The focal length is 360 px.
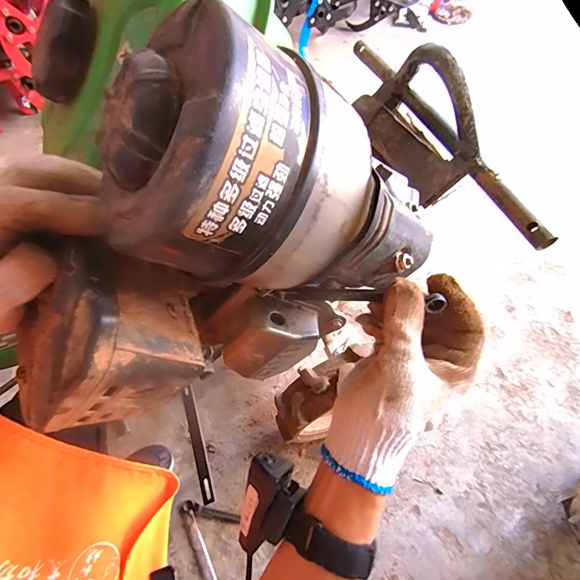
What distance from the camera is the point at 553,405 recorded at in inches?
36.20

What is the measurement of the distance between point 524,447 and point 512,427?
0.166 feet

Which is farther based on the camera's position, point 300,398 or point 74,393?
point 300,398

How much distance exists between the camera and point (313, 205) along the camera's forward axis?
17.7 cm

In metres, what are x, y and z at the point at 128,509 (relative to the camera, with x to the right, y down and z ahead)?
(-0.224, 0.306, 0.495)

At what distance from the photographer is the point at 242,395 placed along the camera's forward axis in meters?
0.921

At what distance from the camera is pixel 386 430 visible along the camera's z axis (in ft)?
0.827

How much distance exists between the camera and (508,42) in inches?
70.51

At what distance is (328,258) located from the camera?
0.684 feet

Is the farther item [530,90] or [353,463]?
[530,90]

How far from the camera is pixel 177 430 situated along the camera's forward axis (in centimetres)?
88.0

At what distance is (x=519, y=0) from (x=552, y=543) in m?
2.426

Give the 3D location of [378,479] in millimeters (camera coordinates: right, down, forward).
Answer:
(63, 137, 256)

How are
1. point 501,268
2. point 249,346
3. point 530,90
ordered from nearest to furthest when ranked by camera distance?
point 249,346 → point 501,268 → point 530,90

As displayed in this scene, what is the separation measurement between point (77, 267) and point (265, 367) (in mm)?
167

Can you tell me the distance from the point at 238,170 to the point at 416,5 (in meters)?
2.333

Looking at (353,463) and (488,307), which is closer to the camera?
(353,463)

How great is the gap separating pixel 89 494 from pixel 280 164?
0.490 metres

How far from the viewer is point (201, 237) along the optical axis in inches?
6.39

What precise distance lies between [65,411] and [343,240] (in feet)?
0.675

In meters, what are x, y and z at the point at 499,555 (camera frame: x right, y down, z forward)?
(0.467, 0.593, 0.793)

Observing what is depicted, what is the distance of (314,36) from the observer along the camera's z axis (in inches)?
67.91

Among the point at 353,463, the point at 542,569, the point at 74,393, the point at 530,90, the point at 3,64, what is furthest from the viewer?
the point at 530,90
